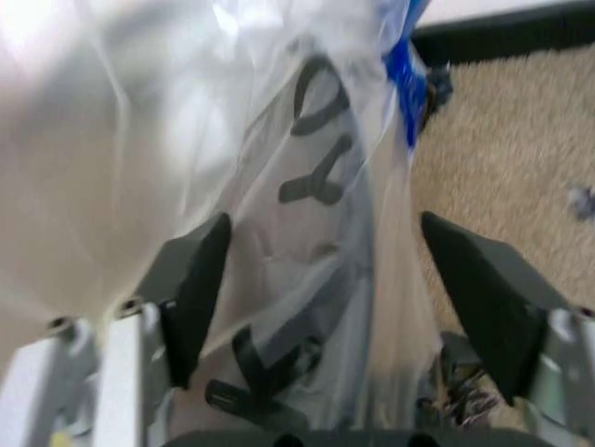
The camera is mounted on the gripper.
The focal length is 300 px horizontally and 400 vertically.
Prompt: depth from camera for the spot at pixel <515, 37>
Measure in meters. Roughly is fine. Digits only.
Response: 0.36

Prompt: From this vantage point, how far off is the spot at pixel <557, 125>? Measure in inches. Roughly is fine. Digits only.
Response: 14

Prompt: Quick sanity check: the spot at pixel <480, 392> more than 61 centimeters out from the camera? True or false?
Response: False

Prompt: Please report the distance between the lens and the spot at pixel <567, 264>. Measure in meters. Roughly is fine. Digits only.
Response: 0.30

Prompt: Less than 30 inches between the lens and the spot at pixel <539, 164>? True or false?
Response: True

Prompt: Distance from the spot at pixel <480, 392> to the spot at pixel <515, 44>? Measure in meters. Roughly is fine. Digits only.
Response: 0.31

